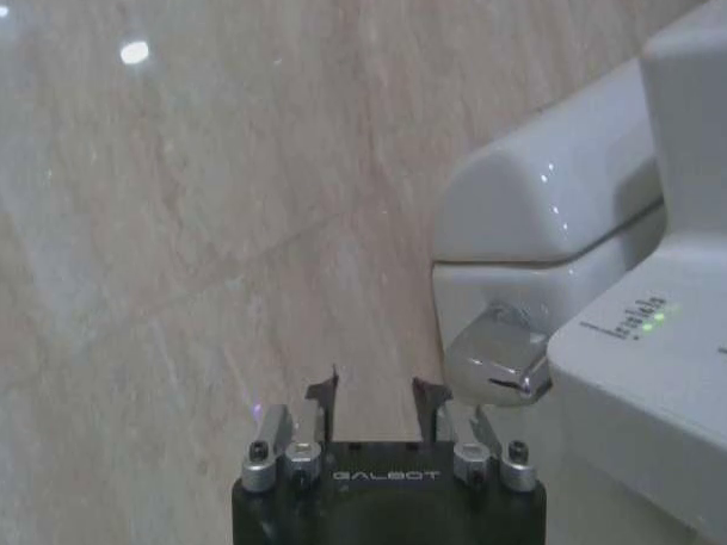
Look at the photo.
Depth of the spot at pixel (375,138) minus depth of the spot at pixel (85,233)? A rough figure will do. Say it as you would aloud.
Eight centimetres.
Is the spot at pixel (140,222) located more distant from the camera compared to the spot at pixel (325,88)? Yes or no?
No.
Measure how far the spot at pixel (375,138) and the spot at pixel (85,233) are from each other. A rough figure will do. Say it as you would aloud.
Twenty-four centimetres.
